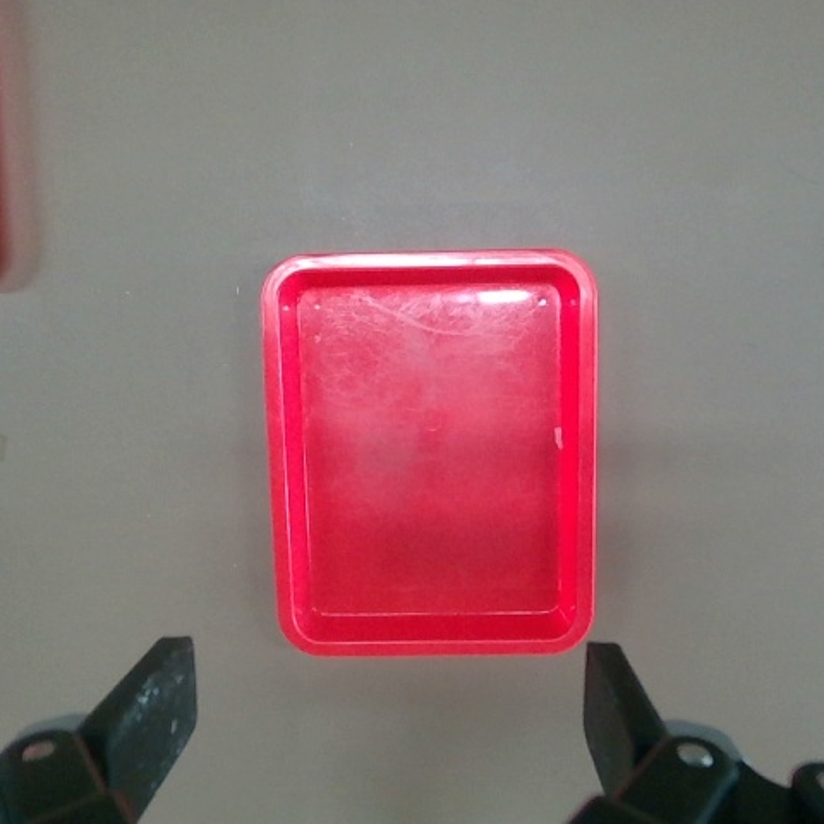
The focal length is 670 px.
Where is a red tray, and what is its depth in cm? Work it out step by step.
Position in the image: (433, 464)
Edges: (428, 252), (438, 654)
Size in pixels = √((438 - 428)² + (654 - 252)²) = 402 px
True size ≈ 33.3 cm
Distance from the camera = focal length × true size / size in pixels = 670 × 33.3 / 402 = 55.5 cm
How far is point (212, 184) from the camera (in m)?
0.547
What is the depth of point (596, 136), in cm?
53.6
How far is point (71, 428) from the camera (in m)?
0.574
